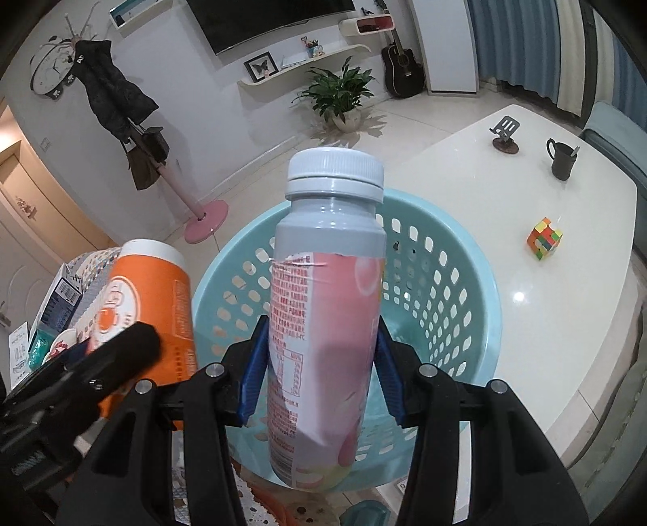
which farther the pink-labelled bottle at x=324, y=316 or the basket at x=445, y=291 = The basket.
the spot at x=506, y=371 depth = 281 millimetres.
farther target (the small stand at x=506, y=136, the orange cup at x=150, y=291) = The small stand.
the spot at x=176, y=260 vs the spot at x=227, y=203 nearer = The spot at x=176, y=260.
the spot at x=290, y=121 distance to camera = 1605 millimetres.
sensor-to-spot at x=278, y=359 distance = 92 millimetres.
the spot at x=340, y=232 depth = 84 millimetres.
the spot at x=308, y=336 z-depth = 86 millimetres.
